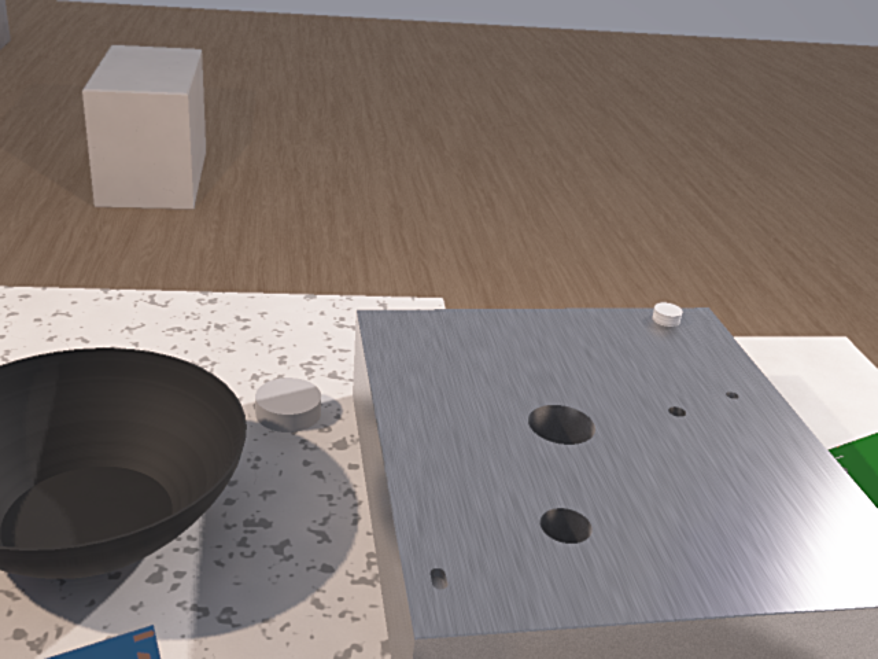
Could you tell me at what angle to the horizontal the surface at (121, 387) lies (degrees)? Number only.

58

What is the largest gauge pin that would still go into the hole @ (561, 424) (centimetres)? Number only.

3

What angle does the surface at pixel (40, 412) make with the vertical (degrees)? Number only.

37

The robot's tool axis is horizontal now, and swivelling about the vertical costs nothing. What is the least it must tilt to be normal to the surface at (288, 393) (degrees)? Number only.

90

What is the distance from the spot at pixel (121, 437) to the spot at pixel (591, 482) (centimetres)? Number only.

22

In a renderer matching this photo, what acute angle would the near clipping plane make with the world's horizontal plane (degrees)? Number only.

60

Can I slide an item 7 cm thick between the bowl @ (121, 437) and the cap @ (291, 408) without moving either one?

no

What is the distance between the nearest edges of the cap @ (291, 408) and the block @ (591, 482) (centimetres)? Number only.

2

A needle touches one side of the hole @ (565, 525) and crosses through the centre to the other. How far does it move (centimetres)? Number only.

2

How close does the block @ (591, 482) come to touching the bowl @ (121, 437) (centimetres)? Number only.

5

